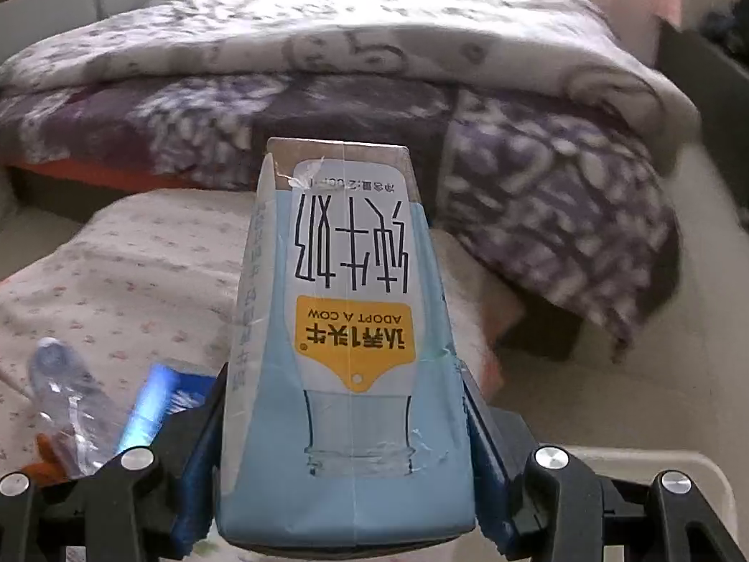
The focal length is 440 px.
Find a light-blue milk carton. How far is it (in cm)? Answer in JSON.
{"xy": [344, 429], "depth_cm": 8.4}
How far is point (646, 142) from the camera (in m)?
0.46
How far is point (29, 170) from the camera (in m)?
1.10
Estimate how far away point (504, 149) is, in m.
0.44
